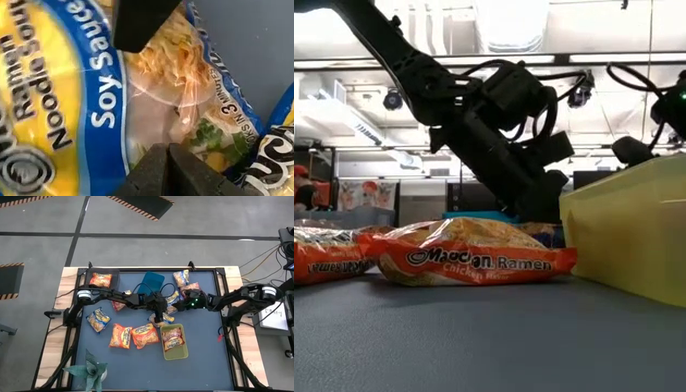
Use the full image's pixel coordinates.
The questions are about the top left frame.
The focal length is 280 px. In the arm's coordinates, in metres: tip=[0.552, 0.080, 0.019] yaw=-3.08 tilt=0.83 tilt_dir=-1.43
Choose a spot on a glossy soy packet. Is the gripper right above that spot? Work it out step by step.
Glossy soy packet: pixel (62, 79)
Going straight down, the gripper lands at: (167, 155)
Offset right in the picture ≈ -0.036 m
Offset up in the picture ≈ 0.019 m
Picture right, in the arm's axes = (cos(yaw), sin(yaw)) = (cos(-3.08), sin(-3.08)) = (-0.998, -0.062)
Picture up, in the arm's axes = (-sin(yaw), cos(yaw)) = (0.062, -0.998)
Move = offset right × picture right + offset up × picture up = -0.036 × (-0.998, -0.062) + 0.019 × (0.062, -0.998) = (0.037, -0.017) m
Target = tip + move = (0.552, 0.080) + (0.037, -0.017) = (0.589, 0.063) m
Distance to move = √(0.037² + (-0.017)²) = 0.041 m
Lined up (within 0.02 m)? 0.041 ≥ 0.02, so no
